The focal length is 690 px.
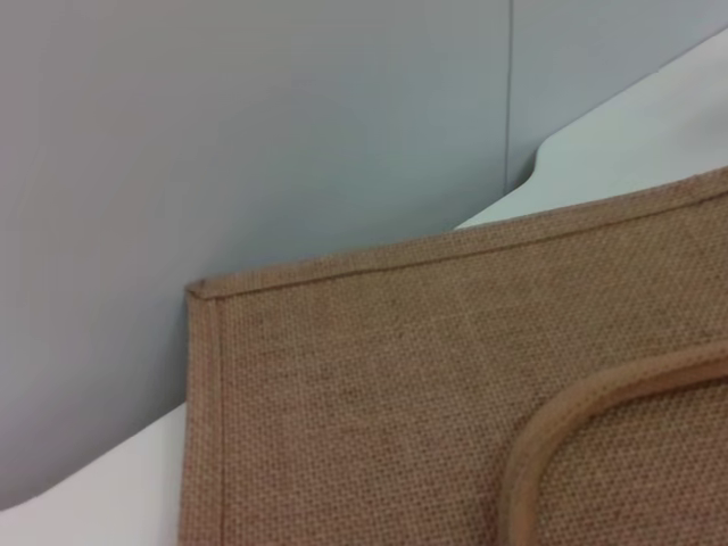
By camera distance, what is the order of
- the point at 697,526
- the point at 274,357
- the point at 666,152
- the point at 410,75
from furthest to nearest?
the point at 666,152, the point at 410,75, the point at 274,357, the point at 697,526

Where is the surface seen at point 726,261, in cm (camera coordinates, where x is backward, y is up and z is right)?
(-29.5, 0.6, 15.5)

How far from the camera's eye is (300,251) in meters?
0.344

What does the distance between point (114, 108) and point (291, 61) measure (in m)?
0.079

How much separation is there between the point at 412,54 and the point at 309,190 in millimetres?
84

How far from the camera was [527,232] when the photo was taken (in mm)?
319

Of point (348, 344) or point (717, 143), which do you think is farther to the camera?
point (717, 143)

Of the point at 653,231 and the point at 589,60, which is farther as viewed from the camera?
the point at 589,60

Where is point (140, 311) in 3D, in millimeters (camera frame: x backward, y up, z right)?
(-295, -15, -92)

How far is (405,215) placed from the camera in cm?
38.9

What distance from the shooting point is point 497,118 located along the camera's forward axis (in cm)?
41.1

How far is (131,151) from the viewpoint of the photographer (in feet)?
0.858

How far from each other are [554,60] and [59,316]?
1.043ft

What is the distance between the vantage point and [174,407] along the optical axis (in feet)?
1.087

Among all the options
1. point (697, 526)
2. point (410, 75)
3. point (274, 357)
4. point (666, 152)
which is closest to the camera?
point (697, 526)

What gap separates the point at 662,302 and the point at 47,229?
24.0 cm

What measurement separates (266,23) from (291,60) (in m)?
0.020

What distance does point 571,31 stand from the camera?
1.396 feet

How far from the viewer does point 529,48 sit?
1.323 feet

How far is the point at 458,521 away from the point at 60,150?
0.185m

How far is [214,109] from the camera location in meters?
0.278

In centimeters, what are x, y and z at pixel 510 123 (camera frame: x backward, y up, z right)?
(-42.1, 9.3, 9.3)

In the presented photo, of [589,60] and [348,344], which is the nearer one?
[348,344]
